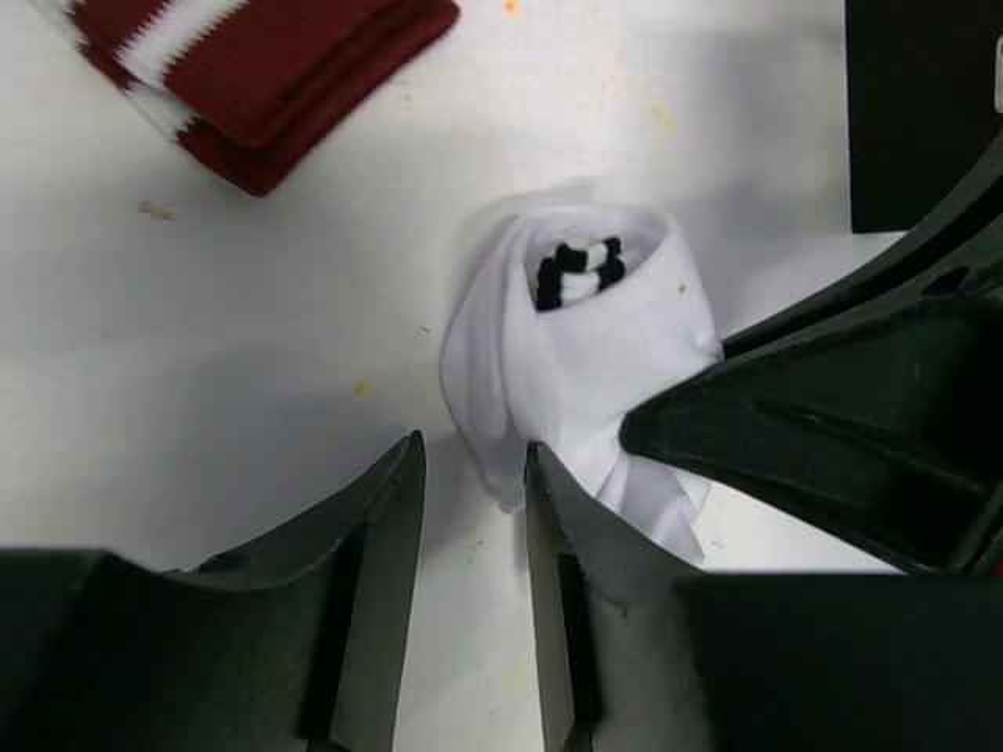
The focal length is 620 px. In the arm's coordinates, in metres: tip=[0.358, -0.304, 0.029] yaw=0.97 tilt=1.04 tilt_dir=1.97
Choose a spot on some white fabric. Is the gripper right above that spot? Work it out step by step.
White fabric: pixel (555, 376)
Spot straight below the gripper: (431, 442)
Gap right in the image ≈ 0.011 m
Gap up in the image ≈ 0.019 m
Image right, in the arm's axes = (cos(yaw), sin(yaw)) = (cos(0.97), sin(0.97)) = (0.565, 0.825)
Image up, in the arm's axes = (-sin(yaw), cos(yaw)) = (-0.825, 0.565)
Move = gap right × image right + gap up × image up = 0.011 × (0.565, 0.825) + 0.019 × (-0.825, 0.565) = (-0.009, 0.020) m
New position = tip + move = (0.358, -0.304) + (-0.009, 0.020) = (0.349, -0.284) m
Distance to move = √((-0.009)² + 0.020²) = 0.022 m
Lined up (within 0.02 m)? 0.022 ≥ 0.02, so no
